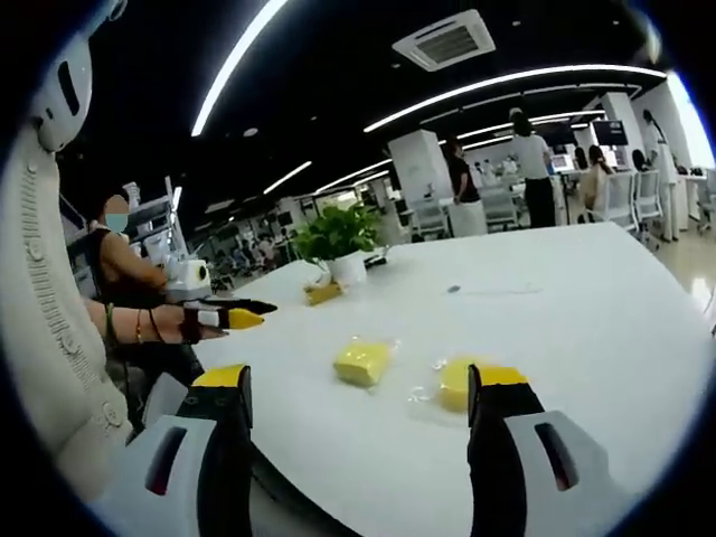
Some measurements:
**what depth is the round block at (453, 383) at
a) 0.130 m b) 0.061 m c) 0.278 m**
c

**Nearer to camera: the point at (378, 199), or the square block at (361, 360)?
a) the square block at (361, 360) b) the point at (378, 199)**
a

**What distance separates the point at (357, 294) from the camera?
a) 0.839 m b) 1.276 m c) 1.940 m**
a

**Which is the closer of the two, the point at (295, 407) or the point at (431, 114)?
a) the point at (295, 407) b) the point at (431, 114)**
a

